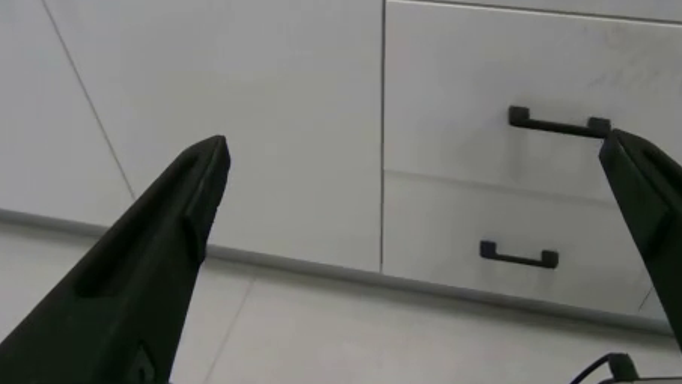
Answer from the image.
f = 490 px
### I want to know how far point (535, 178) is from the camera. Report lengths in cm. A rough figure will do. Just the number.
54

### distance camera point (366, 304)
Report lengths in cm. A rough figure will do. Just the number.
81

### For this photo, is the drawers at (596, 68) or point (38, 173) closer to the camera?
drawers at (596, 68)

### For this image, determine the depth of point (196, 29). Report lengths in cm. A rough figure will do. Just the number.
54

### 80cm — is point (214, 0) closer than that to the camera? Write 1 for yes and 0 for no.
1

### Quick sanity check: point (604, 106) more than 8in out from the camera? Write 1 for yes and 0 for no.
1

